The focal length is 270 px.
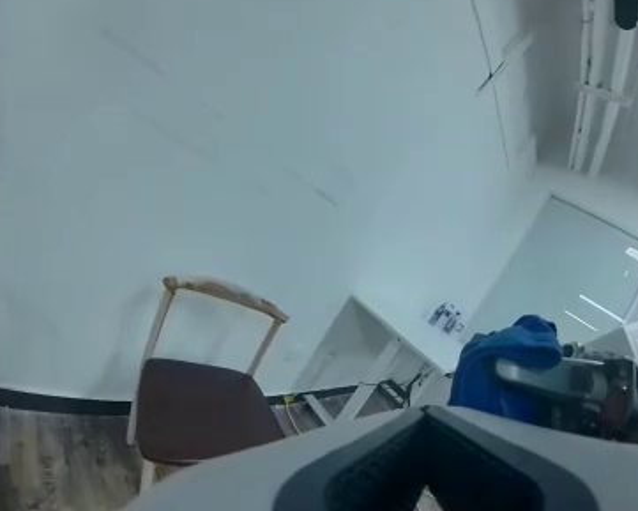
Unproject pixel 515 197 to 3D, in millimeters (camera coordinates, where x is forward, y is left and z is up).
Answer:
(1890, -1660, 567)

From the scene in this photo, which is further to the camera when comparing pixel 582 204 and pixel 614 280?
pixel 582 204

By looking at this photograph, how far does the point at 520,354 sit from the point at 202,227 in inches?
34.32

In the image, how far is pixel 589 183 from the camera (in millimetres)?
1475

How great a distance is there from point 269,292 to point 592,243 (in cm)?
231.0

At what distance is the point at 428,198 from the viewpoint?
1325 millimetres

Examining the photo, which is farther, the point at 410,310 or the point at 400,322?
the point at 410,310

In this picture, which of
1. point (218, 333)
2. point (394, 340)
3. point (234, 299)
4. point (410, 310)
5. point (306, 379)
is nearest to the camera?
point (234, 299)

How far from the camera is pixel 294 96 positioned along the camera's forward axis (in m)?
0.79

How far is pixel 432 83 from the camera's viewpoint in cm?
98.7

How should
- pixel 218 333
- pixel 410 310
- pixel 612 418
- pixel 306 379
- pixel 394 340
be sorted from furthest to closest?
1. pixel 410 310
2. pixel 306 379
3. pixel 394 340
4. pixel 218 333
5. pixel 612 418

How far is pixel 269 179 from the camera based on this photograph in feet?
2.90

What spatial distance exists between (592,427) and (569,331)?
2.04 meters

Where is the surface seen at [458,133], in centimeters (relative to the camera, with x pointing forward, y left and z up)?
(120.9, -68.1, 66.5)

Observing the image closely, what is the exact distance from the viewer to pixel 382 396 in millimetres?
2024

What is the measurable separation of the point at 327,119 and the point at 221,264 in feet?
1.93

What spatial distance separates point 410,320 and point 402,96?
3.789 ft

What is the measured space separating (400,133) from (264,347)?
0.98m

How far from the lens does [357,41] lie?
0.78 metres

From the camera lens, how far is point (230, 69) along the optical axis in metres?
0.67

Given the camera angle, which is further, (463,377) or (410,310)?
(410,310)

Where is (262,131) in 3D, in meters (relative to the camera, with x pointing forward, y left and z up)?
(0.800, 0.180, 0.362)

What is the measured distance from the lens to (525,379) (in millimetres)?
133
